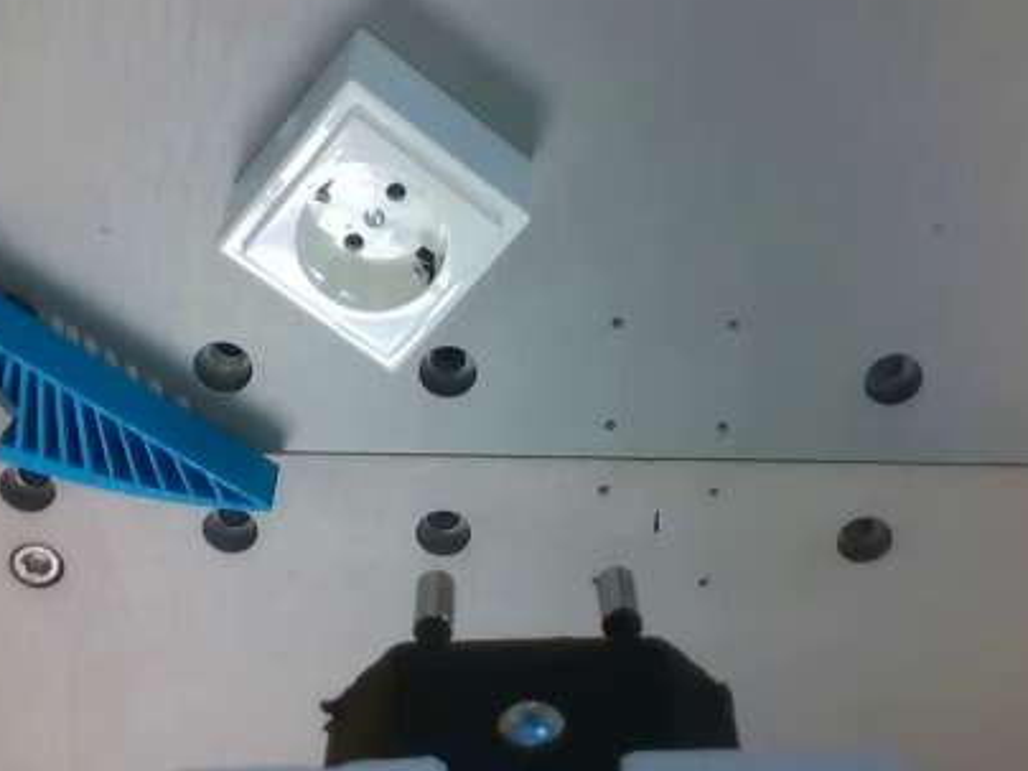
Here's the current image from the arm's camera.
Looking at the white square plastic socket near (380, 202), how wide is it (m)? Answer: 0.065 m
